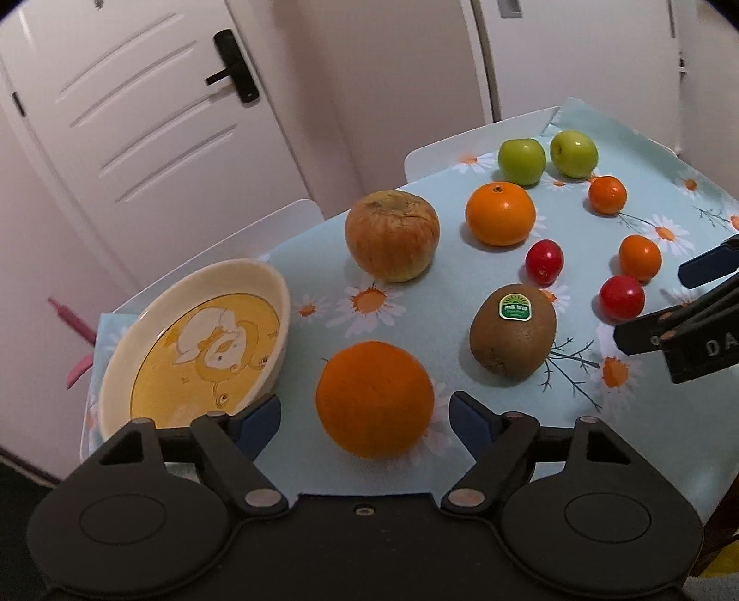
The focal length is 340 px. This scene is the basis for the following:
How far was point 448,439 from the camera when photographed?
0.176 meters

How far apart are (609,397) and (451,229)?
7.68 inches

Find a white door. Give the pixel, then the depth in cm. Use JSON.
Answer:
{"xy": [153, 116], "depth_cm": 79.9}

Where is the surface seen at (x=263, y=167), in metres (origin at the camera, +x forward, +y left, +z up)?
(1.076, 0.349, 0.526)

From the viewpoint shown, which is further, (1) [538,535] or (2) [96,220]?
(2) [96,220]

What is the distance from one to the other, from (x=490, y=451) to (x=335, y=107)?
120.0 centimetres

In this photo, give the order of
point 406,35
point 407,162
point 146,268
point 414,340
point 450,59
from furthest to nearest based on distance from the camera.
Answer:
point 146,268, point 406,35, point 450,59, point 407,162, point 414,340

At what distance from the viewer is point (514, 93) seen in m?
0.403

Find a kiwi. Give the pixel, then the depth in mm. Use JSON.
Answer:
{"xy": [513, 331], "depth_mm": 167}

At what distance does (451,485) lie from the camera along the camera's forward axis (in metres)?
0.159

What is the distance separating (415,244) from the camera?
0.748ft

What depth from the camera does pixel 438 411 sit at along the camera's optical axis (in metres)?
0.189

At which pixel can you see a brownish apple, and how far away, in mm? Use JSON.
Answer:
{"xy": [393, 236], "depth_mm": 224}

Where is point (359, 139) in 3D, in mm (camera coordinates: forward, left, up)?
(986, 16, 568)

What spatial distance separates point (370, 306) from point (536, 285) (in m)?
0.125

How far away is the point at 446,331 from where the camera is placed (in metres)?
0.225

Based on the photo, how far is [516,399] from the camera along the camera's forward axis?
0.179 m

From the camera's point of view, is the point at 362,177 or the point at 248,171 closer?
the point at 248,171

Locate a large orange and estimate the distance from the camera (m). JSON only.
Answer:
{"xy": [375, 399], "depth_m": 0.156}

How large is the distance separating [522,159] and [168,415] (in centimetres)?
39.0

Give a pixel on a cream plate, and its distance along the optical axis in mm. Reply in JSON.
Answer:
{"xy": [194, 342], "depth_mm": 284}

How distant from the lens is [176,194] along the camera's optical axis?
1001 mm
